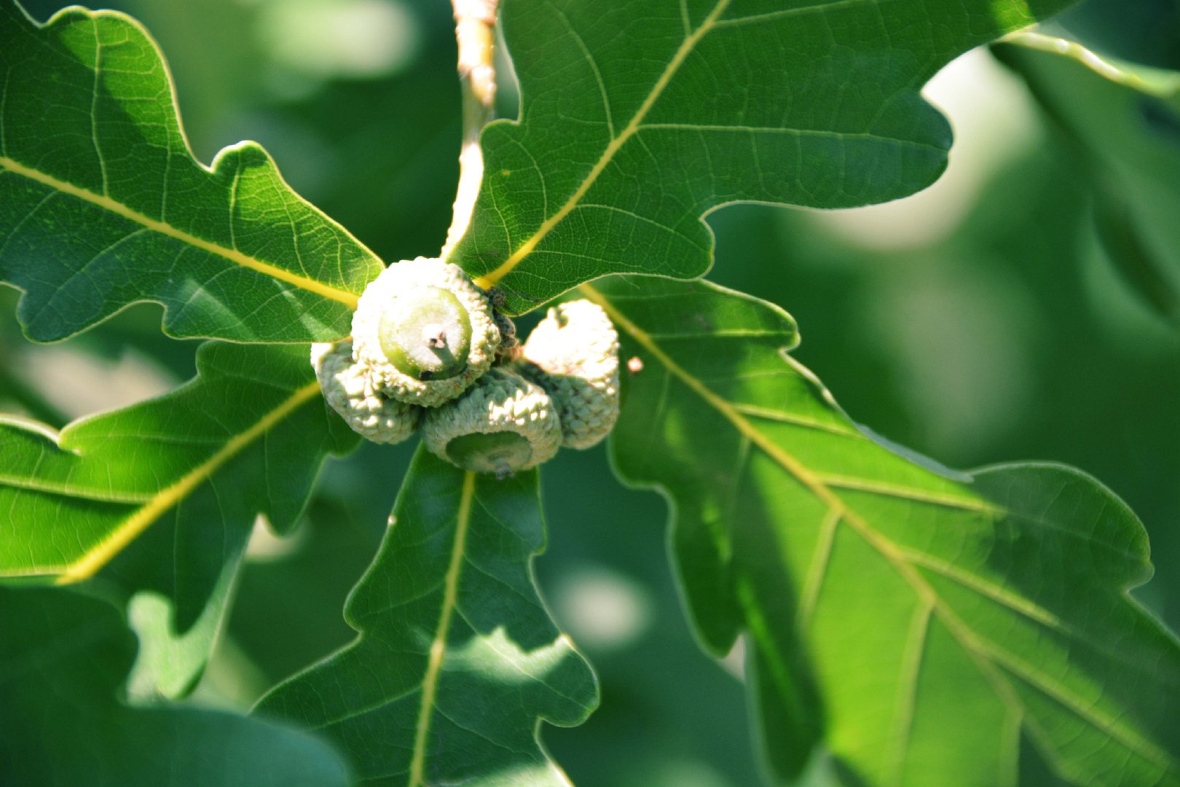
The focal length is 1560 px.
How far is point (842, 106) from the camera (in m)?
0.147
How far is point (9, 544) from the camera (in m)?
0.151
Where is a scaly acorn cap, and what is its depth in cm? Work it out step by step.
Location: (576, 369)
Edge pixels: (564, 303), (591, 445)
Size in pixels = √((591 − 564)² + (445 − 303)²) = 145 px
Real size ≈ 1.5 cm
Distance = focal length × real size / size in pixels = 1560 × 1.5 / 145 = 16.1 cm
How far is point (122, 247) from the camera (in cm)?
14.6
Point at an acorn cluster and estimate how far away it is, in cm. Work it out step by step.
Location: (470, 371)
Edge pixels: (314, 345), (616, 396)
Size in pixels = √((616 − 314)² + (396 − 345)²) = 306 px
Real size ≈ 2.9 cm
Distance = focal length × real size / size in pixels = 1560 × 2.9 / 306 = 14.8 cm
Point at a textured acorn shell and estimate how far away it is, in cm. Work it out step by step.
Location: (405, 289)
Edge pixels: (401, 262), (443, 401)
Size in pixels = √((443 − 401)² + (401 − 262)²) = 145 px
Real size ≈ 1.4 cm
Distance = focal length × real size / size in pixels = 1560 × 1.4 / 145 = 15.1 cm
